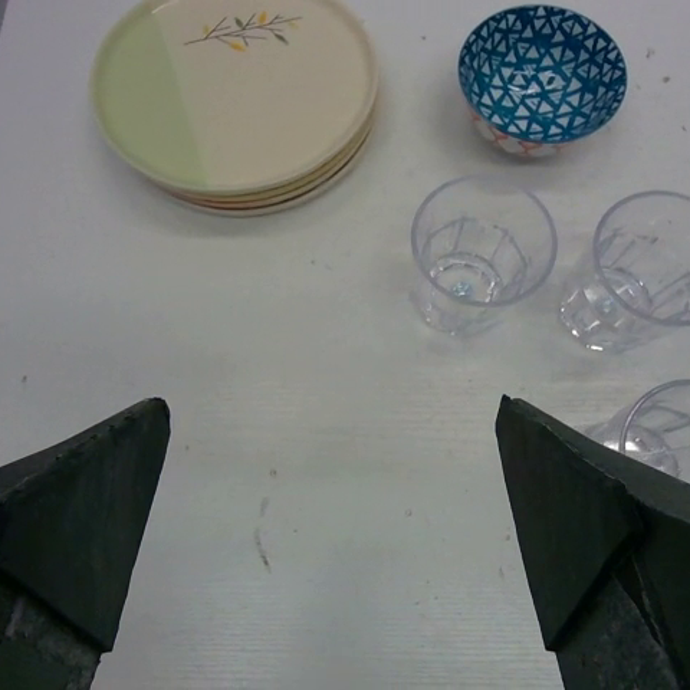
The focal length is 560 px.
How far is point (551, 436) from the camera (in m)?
0.118
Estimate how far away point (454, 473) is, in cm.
37.2
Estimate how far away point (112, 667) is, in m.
0.347
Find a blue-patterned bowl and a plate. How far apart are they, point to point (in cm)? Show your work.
Blue-patterned bowl: pixel (542, 72), depth ~ 43.5 cm
Plate: pixel (223, 97), depth ~ 41.6 cm
Difference in the image plane ~ 24.7 cm
Depth difference = 43.5 - 41.6 = 1.9 cm
Distance = sqrt(difference in the image plane**2 + depth difference**2) = sqrt(24.7**2 + 1.9**2) = 24.8 cm
